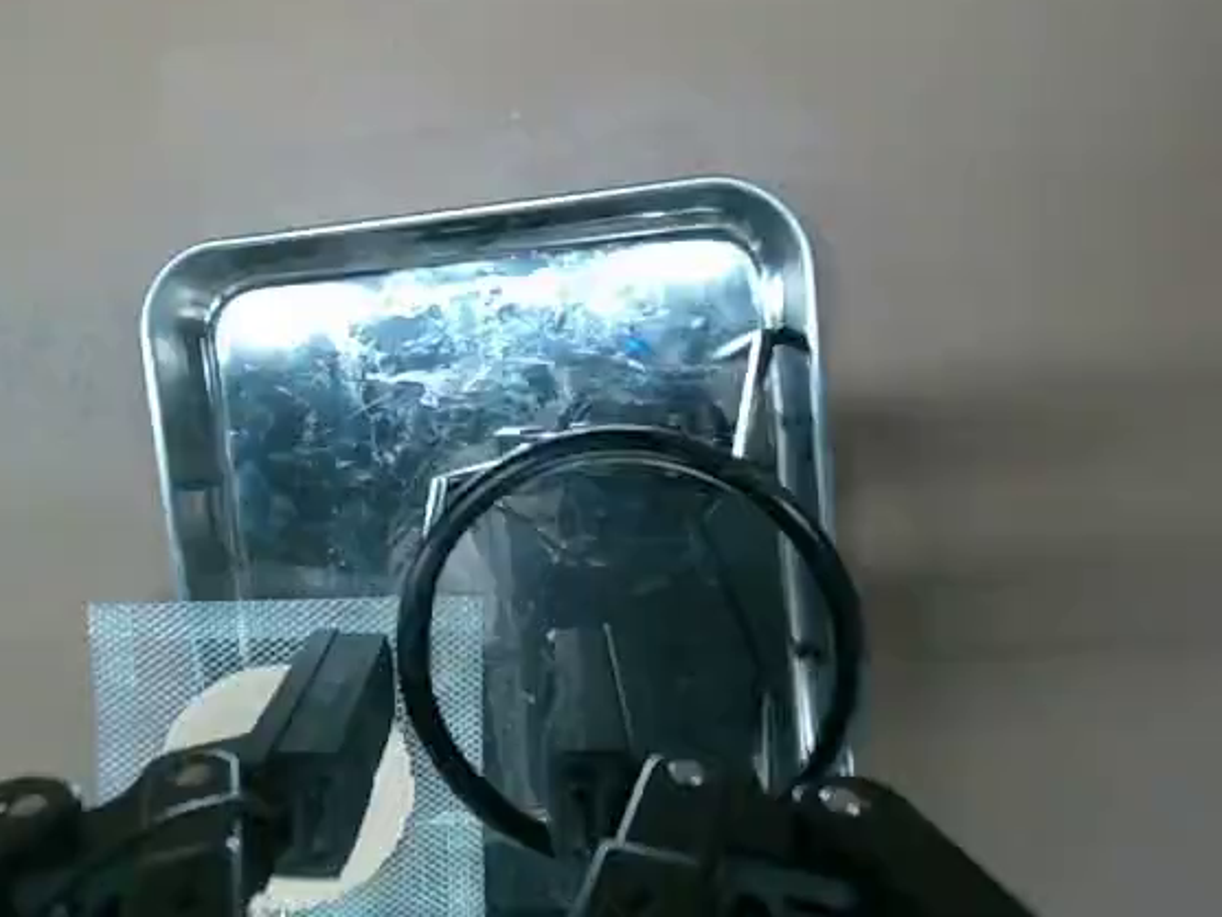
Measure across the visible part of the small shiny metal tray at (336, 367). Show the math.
Physical span ≈ 20.5 cm
Opposite edges: (154, 436), (817, 348)
Span in the image = sqrt((817 - 154)^2 + (436 - 348)^2) = 669 px
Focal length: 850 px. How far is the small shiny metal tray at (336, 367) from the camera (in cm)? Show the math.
Distance = focal length * physical span / span in the image = 850 * 20.5 / 669 = 26.0 cm
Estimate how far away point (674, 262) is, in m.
0.256
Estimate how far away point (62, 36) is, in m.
0.285
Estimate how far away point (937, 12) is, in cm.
24.4
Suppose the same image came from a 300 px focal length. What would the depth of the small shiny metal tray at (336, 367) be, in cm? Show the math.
Distance = focal length * physical span / span in the image = 300 * 20.5 / 669 = 9.2 cm
